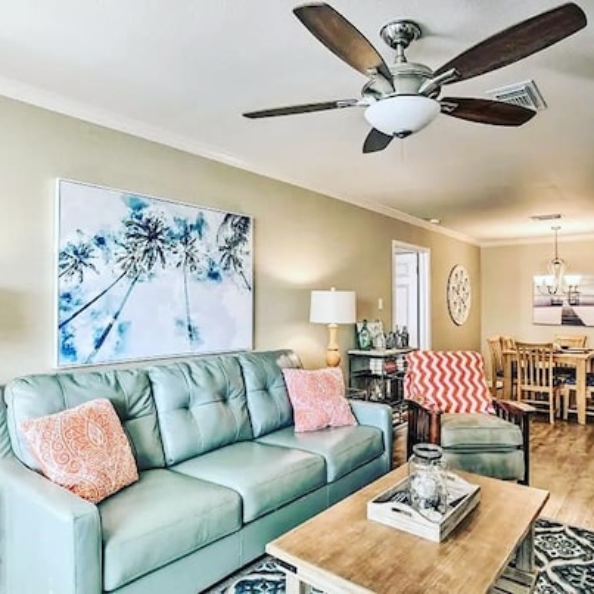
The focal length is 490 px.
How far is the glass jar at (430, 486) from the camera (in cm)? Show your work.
Edges: (427, 443), (430, 520)
Real size ≈ 31.4 cm
Size in pixels = √((430 - 427)² + (520 - 443)²) = 77 px
Distance from the camera = focal length × real size / size in pixels = 490 × 31.4 / 77 = 199.8 cm
